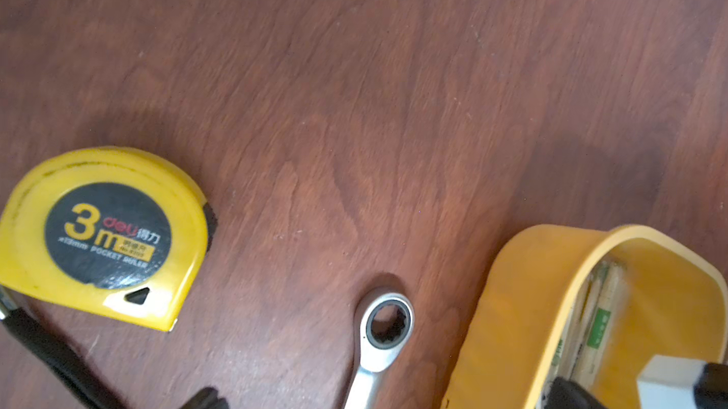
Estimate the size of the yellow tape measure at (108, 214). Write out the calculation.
Real size ≈ 5.4 cm
Edge pixels: (80, 309), (129, 148)
Size in pixels = √((129 - 80)² + (309 - 148)²) = 168 px
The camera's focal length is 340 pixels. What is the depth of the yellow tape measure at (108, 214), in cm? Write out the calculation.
Distance from the camera = focal length × real size / size in pixels = 340 × 5.4 / 168 = 10.9 cm
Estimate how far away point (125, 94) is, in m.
0.13
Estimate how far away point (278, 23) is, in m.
0.15
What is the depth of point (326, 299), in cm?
17.6
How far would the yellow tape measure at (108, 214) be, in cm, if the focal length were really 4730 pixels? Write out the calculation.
Distance from the camera = focal length × real size / size in pixels = 4730 × 5.4 / 168 = 152.0 cm
